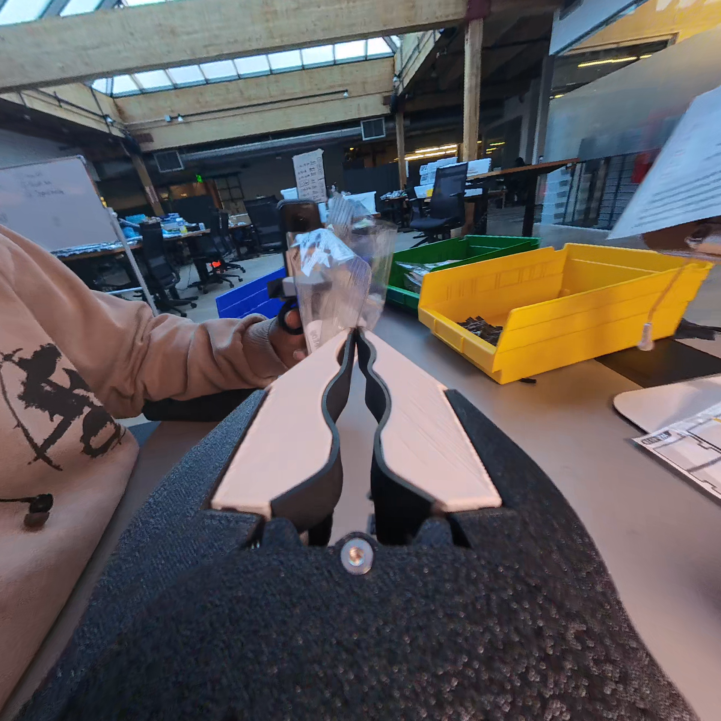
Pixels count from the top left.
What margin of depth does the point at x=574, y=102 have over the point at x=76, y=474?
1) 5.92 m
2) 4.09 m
2
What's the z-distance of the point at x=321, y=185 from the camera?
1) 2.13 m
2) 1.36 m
1
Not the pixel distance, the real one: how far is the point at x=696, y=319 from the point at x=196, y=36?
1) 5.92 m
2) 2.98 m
1
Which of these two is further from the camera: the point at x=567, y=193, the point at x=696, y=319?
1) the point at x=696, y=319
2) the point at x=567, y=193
2
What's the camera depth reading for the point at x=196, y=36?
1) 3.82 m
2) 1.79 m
1
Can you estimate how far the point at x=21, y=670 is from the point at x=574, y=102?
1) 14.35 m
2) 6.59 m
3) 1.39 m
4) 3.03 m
2
